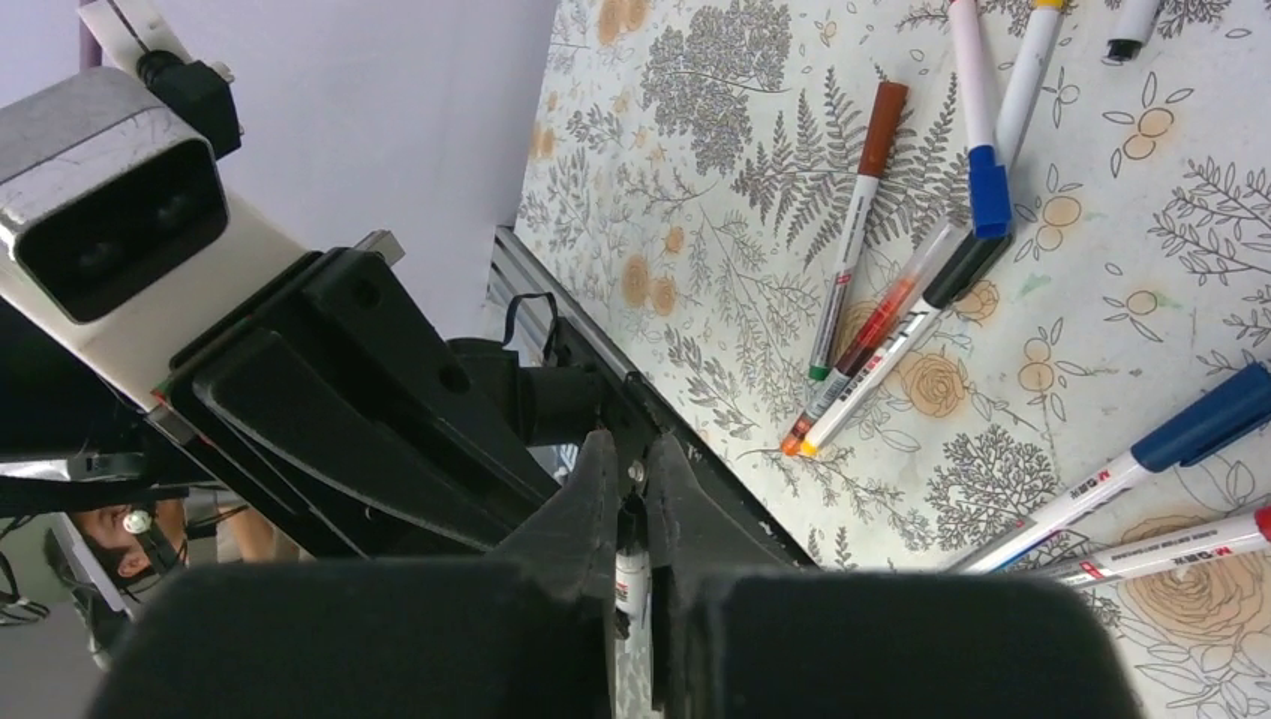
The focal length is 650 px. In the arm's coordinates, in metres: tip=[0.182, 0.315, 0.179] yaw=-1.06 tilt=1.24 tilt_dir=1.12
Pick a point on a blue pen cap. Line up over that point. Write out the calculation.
Blue pen cap: at (1229, 412)
Spot straight below the gripper: (1044, 415)
Error right in the image ≈ 0.056 m
Error up in the image ≈ 0.004 m
Image right, in the arm's axes = (cos(yaw), sin(yaw)) = (cos(-1.06), sin(-1.06)) = (0.489, -0.872)
Image up, in the arm's axes = (-sin(yaw), cos(yaw)) = (0.872, 0.489)
Move = error right × image right + error up × image up = 0.056 × (0.489, -0.872) + 0.004 × (0.872, 0.489) = (0.031, -0.047) m
New position = tip + move = (0.182, 0.315) + (0.031, -0.047) = (0.213, 0.268) m
Length of the move = √(0.031² + (-0.047)²) = 0.056 m
Lined up already (within 0.02 m)? 0.056 ≥ 0.02, so no
